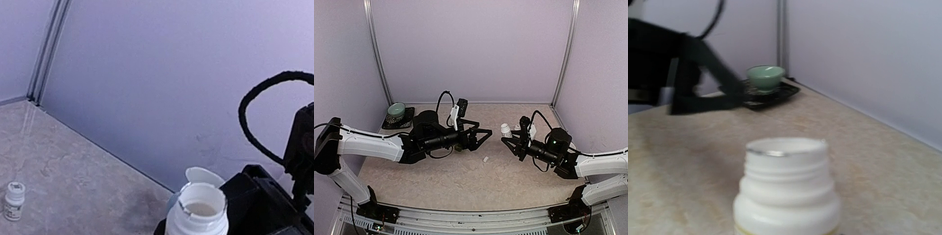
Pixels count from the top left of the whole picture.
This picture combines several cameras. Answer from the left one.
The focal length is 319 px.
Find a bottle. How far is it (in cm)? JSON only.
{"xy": [196, 229], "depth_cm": 15.3}
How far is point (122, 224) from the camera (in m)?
0.511
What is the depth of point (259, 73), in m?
0.598
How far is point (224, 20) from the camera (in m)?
0.590
